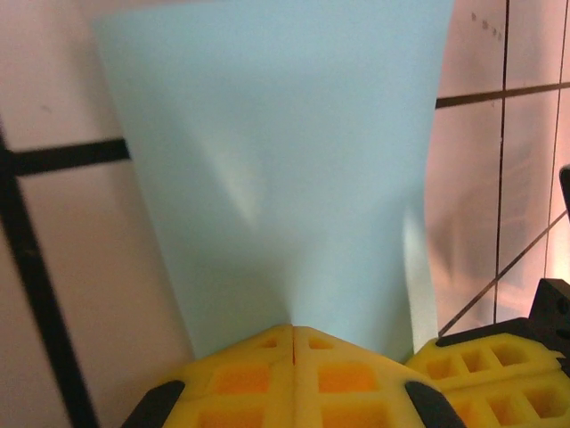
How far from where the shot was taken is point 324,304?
10.3 centimetres

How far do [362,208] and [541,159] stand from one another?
18.6 cm

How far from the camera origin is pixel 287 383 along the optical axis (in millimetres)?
64

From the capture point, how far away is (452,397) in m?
0.12

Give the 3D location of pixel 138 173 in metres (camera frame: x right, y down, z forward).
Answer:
(-0.027, -0.008, 0.065)

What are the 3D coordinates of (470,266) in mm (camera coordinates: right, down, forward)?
(92, 24, 171)

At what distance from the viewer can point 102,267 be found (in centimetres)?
6.3

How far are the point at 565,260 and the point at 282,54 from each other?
13.71 inches

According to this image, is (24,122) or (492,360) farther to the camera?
(492,360)

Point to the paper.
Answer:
(285, 178)

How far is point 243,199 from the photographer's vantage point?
80mm

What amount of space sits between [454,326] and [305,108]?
0.14m

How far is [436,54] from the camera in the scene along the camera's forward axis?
0.13m

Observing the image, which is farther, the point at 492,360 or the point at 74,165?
the point at 492,360

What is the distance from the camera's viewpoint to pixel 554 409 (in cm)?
10.6

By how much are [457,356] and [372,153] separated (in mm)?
83

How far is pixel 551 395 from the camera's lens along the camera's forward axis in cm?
10.7
